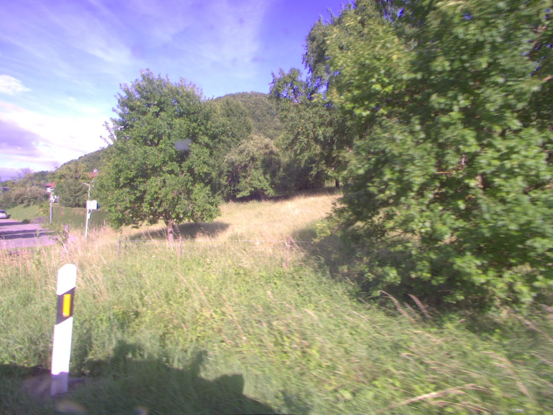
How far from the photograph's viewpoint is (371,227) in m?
6.13

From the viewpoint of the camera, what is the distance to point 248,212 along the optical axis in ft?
101

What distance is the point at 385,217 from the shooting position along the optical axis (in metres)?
6.21

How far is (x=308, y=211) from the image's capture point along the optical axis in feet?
80.8

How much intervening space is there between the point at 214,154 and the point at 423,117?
13.9m

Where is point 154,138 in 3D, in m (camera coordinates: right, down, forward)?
(-5.77, -3.12, 15.89)

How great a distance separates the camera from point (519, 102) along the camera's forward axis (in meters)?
3.19

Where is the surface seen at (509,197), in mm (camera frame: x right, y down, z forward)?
(2460, -97, 3676)

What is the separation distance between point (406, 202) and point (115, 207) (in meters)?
12.5

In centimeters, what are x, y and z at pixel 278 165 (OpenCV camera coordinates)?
(14, -445, 3751)

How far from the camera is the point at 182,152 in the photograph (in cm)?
1457

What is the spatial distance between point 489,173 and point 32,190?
76.1 m

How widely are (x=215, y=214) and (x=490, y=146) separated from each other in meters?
12.1

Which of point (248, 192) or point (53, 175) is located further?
point (53, 175)

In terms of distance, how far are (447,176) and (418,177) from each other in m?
1.98

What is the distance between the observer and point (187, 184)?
1401 centimetres

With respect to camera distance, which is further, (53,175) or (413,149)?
(53,175)

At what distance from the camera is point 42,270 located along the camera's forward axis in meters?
6.63

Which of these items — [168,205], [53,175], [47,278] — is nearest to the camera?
[47,278]

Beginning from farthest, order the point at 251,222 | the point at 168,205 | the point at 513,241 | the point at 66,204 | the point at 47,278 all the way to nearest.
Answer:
the point at 66,204 → the point at 251,222 → the point at 168,205 → the point at 47,278 → the point at 513,241

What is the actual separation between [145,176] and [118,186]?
1.75 meters

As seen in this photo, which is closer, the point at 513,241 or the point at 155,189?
the point at 513,241

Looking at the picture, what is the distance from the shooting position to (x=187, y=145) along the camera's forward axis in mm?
15765
